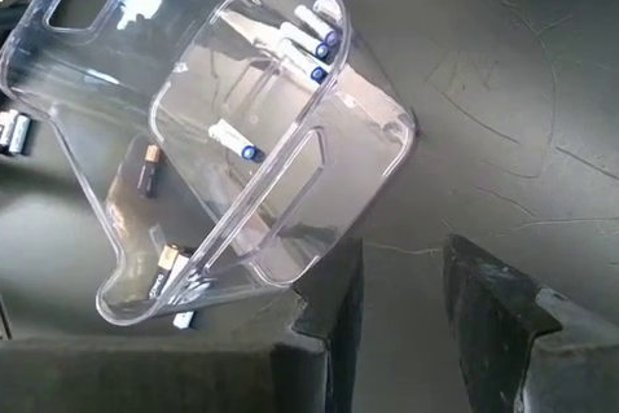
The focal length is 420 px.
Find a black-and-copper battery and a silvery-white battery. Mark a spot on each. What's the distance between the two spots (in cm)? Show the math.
Black-and-copper battery: at (145, 184), depth: about 34.3 cm
Silvery-white battery: at (22, 121), depth: about 46.6 cm
Gap in the image plane: about 21.5 cm
Depth gap = 46.6 - 34.3 = 12.3 cm
Total distance = sqrt(gap in the image plane^2 + depth gap^2) = sqrt(21.5^2 + 12.3^2) = 24.8 cm
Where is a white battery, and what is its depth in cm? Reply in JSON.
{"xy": [321, 29], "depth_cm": 29.2}
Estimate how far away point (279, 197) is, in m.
0.181
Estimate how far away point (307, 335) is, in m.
0.059
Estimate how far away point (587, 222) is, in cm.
19.7
